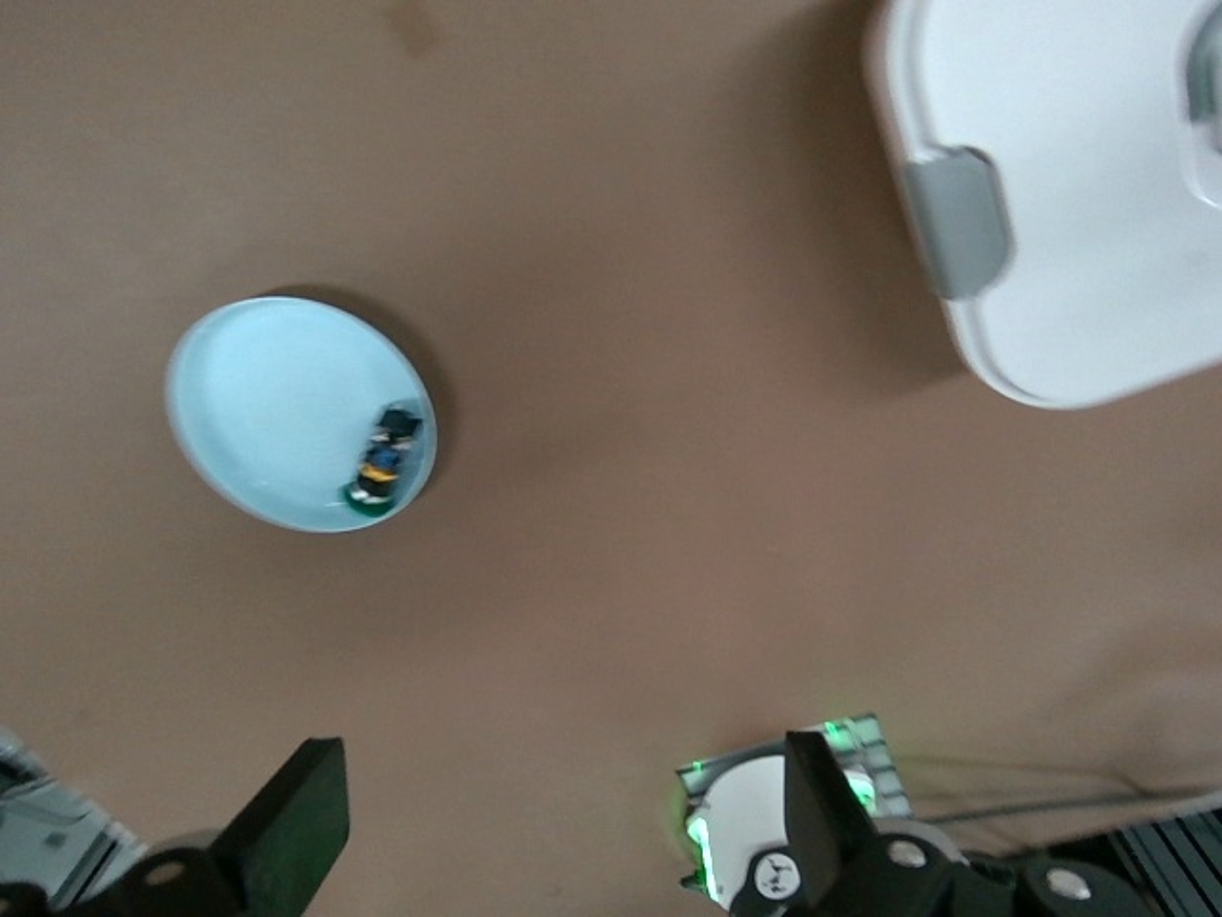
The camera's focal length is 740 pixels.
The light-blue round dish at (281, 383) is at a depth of 21 in.
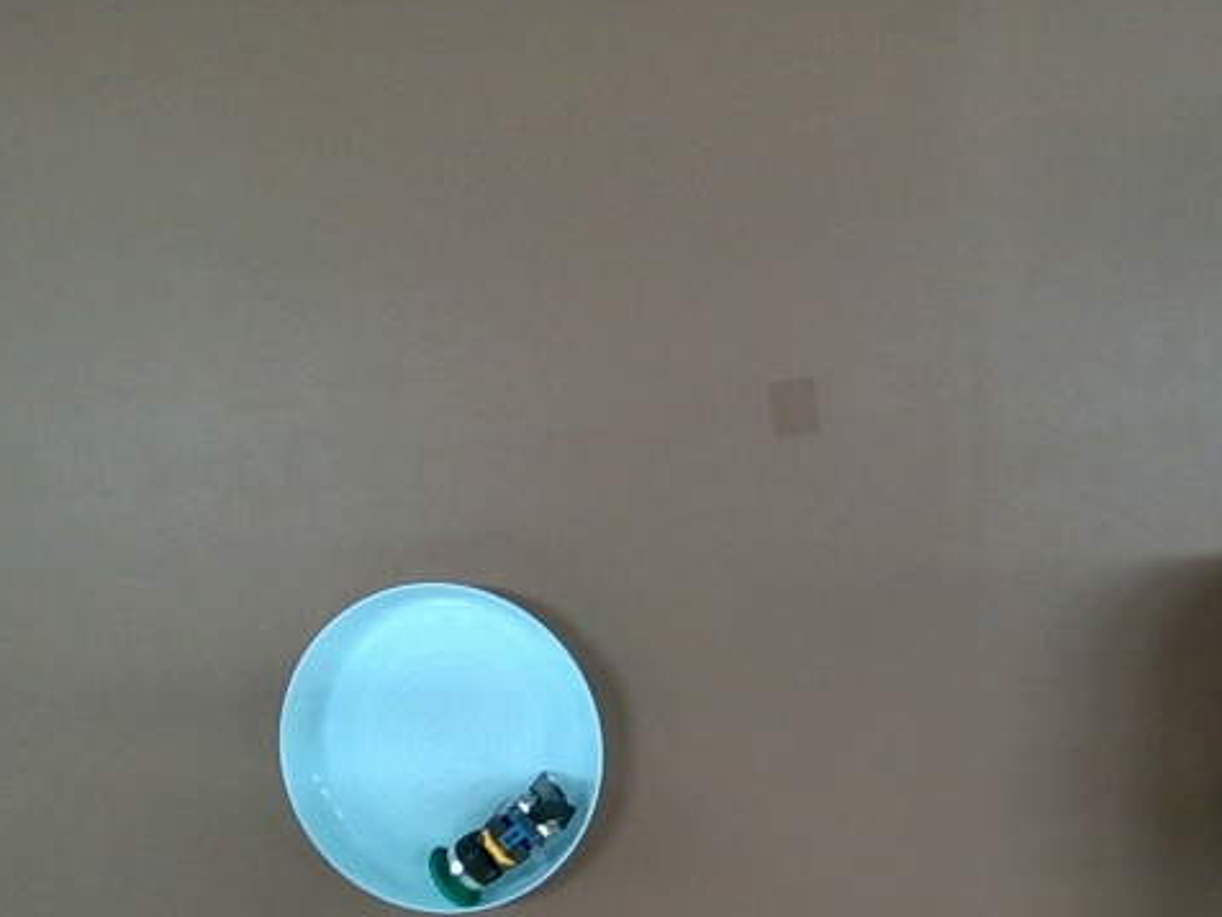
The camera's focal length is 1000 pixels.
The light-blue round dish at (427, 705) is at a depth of 22 in.
